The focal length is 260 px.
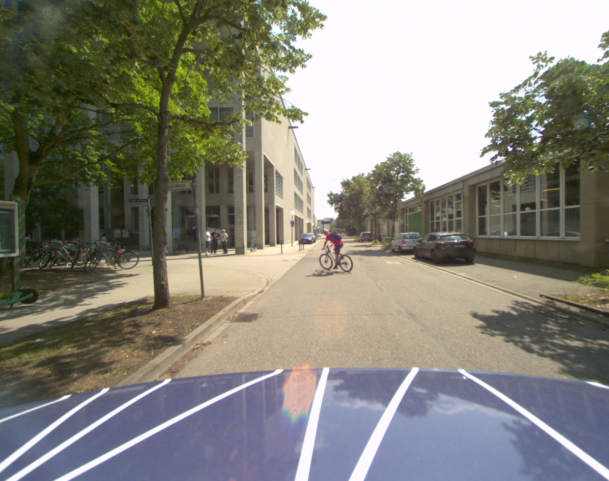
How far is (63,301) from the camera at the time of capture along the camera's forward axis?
22.0ft

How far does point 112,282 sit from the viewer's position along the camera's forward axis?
912 centimetres

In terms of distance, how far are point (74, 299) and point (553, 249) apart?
51.4ft

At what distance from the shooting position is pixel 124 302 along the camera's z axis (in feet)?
21.7

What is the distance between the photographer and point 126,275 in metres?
10.4

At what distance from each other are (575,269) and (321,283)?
921cm

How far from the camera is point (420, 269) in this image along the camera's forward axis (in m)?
11.5

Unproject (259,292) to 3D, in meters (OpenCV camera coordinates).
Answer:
(-1.24, 1.48, 7.69)

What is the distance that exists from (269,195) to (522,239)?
23.5m

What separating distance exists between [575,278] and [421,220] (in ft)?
57.8

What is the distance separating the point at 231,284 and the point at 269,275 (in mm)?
2098

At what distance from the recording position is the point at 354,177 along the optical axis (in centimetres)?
7656

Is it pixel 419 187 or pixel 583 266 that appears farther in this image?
pixel 419 187

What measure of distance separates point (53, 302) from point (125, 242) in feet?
78.4

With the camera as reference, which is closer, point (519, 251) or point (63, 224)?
point (519, 251)

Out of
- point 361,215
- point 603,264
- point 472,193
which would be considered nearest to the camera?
point 603,264

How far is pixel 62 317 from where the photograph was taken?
5492 millimetres

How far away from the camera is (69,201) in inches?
1004

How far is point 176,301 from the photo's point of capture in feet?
21.9

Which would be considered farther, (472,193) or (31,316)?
(472,193)

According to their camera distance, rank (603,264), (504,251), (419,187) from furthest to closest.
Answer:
1. (419,187)
2. (504,251)
3. (603,264)

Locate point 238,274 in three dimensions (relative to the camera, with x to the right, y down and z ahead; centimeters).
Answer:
(-252, 135, 1074)

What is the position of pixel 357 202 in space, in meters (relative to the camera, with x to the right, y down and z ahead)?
(9.25, -6.47, 43.94)
